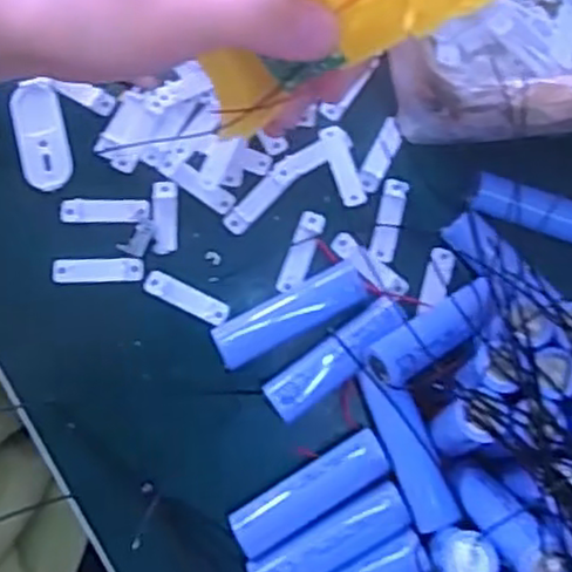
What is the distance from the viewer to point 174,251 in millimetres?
354

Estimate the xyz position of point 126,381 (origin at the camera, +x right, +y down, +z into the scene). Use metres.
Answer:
(-0.067, 0.037, 0.351)

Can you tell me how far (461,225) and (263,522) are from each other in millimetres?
146

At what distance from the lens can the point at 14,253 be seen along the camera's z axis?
1.156ft

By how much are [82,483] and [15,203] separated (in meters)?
0.120

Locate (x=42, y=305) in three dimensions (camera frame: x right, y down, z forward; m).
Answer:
(-0.104, 0.006, 0.351)

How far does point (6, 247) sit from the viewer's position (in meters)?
0.352

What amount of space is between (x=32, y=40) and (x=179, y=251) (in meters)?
0.133

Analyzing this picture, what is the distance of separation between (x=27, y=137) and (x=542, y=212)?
0.229m

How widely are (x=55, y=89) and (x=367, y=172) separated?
0.146 metres

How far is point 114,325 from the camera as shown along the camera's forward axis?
1.154 ft

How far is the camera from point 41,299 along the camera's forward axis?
0.351 meters

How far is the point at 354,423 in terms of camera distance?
1.149 feet

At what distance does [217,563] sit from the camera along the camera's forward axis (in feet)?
1.156

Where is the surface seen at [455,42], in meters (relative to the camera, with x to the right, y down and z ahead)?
(0.072, -0.103, 0.327)

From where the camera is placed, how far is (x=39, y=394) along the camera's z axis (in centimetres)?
34.7

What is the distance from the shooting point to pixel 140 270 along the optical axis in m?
0.352
